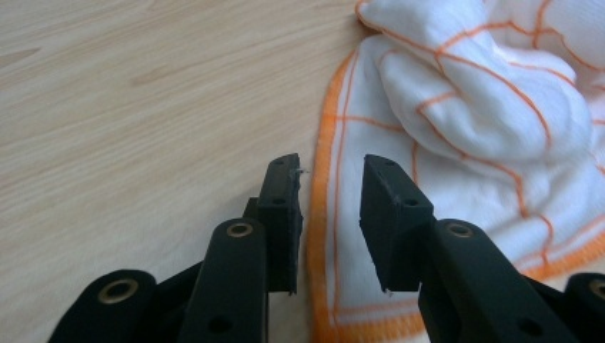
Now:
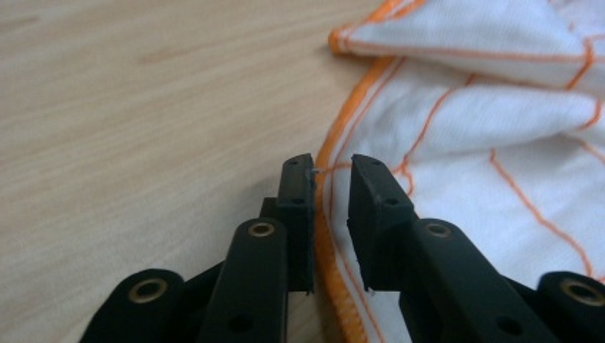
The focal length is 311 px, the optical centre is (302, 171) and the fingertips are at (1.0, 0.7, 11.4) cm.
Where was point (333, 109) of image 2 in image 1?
[315, 116]
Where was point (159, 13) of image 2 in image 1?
[149, 37]
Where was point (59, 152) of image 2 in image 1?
[62, 171]
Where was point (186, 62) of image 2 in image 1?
[176, 81]
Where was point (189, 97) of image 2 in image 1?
[179, 114]
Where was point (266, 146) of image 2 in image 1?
[252, 155]
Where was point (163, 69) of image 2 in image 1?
[154, 89]
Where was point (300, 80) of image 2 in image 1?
[283, 91]
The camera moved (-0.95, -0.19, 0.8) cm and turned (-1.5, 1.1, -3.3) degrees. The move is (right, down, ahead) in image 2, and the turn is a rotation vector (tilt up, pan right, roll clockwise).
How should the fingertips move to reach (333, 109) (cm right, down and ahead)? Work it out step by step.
In image 1: (315, 116)
Lens distortion: small
Corrected for the turn = (315, 116) rotated by (1.5, -1.1, 3.3) degrees = (312, 108)
Shift in x = 312 - 333 = -21 px
Pixels from centre = 312 - 302 = 10 px
Depth = (focal length * move right - pixels from centre * move ahead) / shift = (311 * (-0.95) - 10 * 0.8) / (-21) = (-295.45 - 8) / (-21) = -303.45 / (-21) = 14.4 cm
Right of the camera = (x - centre x) * depth / focal length = (333 - 302) * 14.4 / 311 = 1.4 cm
Down from the camera = (y - centre y) * depth / focal length = (109 - 171) * 14.4 / 311 = -2.9 cm
Offset = (right, down, depth) - fingertips = (1.4, -2.9, 14.4) - (1.0, 0.7, 11.4) = (0.4, -3.6, 3.0) cm
Between the fingers? no
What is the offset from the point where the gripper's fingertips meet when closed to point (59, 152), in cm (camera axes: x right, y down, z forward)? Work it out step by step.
In image 1: (62, 171)
Lens distortion: small
Corrected for the turn = (62, 171) rotated by (1.5, -1.1, 3.3) degrees = (53, 149)
Shift in x = 53 - 59 = -6 px, too small to triangulate
Estimated depth: about 12.5 cm
Right of the camera = (x - centre x) * depth / focal length = (59 - 302) * 12.5 / 311 = -9.8 cm
Down from the camera = (y - centre y) * depth / focal length = (152 - 171) * 12.5 / 311 = -0.8 cm
Offset = (right, down, depth) - fingertips = (-9.8, -0.8, 12.5) - (1.0, 0.7, 11.4) = (-10.8, -1.5, 1.1) cm
Between the fingers? no
